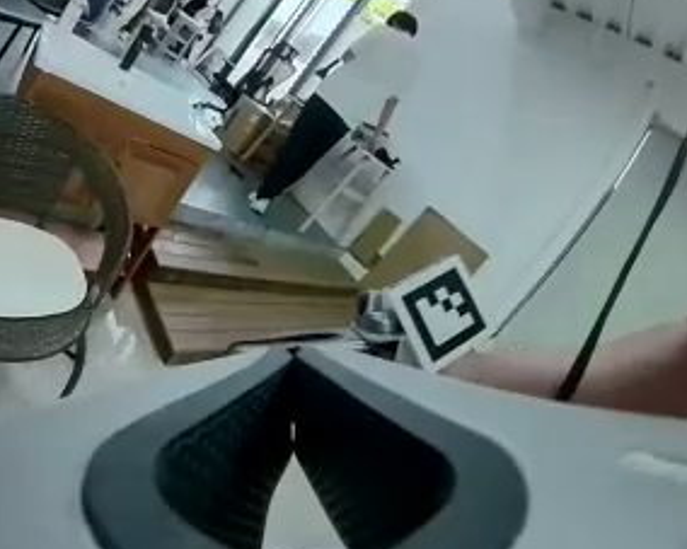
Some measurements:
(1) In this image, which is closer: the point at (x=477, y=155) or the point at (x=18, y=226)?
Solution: point at (x=18, y=226)
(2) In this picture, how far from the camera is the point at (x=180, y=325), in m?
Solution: 1.39
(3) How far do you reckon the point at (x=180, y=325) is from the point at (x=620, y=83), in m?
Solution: 3.29
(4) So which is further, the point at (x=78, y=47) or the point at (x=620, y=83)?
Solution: point at (x=620, y=83)
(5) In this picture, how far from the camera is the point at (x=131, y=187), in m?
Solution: 1.01
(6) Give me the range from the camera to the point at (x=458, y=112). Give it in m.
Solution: 2.86
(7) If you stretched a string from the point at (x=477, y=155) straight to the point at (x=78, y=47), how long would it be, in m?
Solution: 2.78
